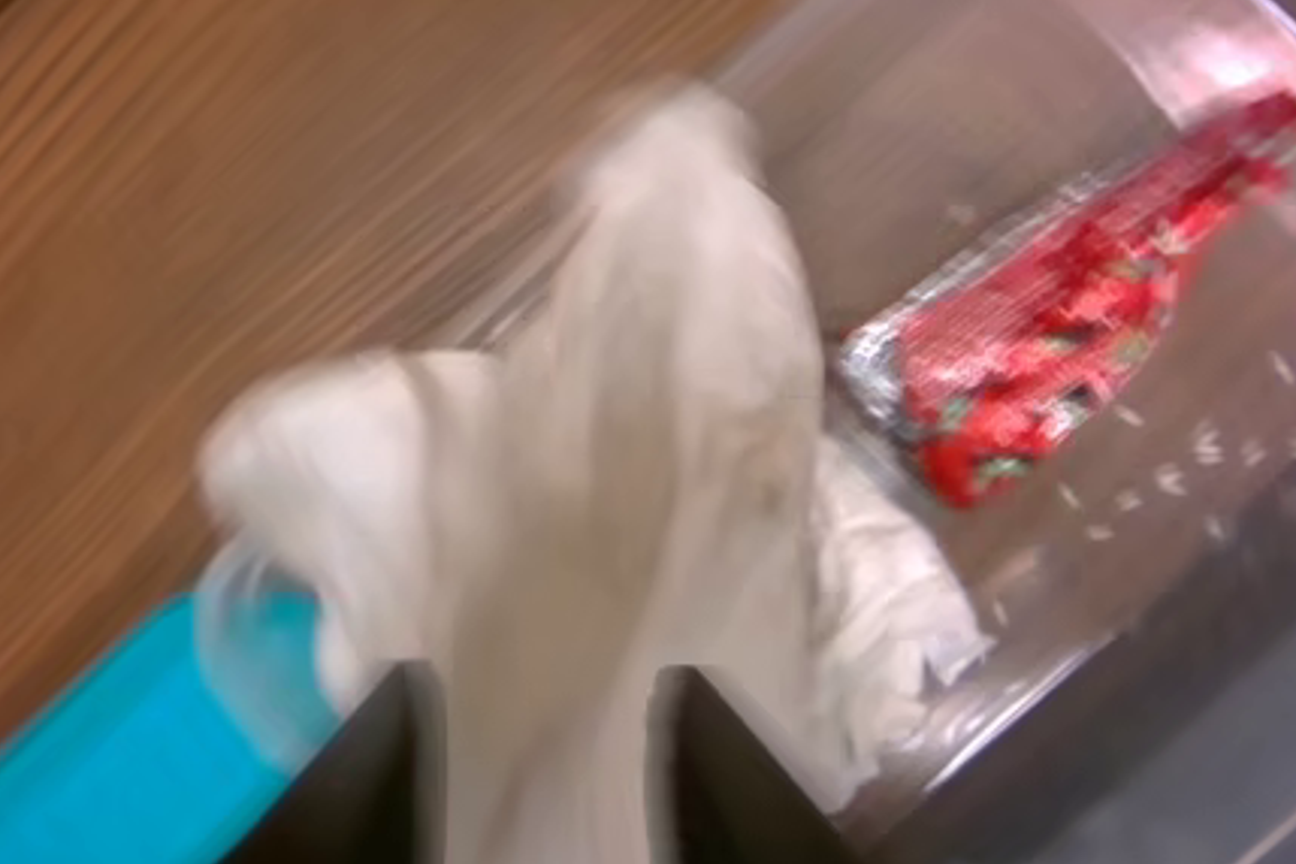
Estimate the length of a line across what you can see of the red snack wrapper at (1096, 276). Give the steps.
Actual size ≈ 4.7 cm
Edge pixels: (1043, 202), (1149, 349)
Apparent size = √((1149 − 1043)² + (349 − 202)²) = 181 px
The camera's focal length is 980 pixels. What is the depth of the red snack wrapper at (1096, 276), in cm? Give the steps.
Depth = focal length × actual size ÷ apparent size = 980 × 4.7 ÷ 181 = 25.4 cm
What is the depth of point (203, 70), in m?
0.30
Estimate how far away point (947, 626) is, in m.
0.26
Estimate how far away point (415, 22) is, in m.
0.30
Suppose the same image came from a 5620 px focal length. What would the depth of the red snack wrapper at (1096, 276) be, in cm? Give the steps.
Depth = focal length × actual size ÷ apparent size = 5620 × 4.7 ÷ 181 = 145.9 cm
